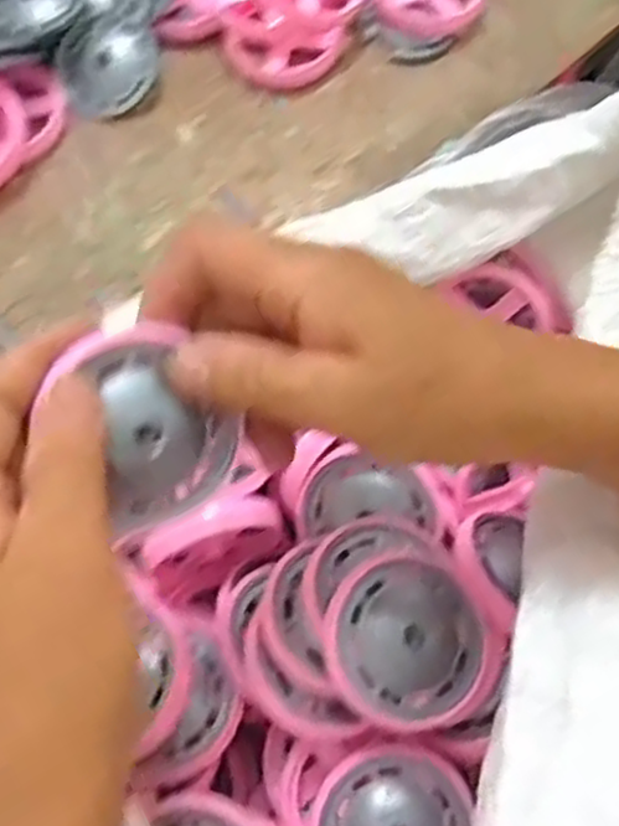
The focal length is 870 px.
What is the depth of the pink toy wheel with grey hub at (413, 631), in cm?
33.3
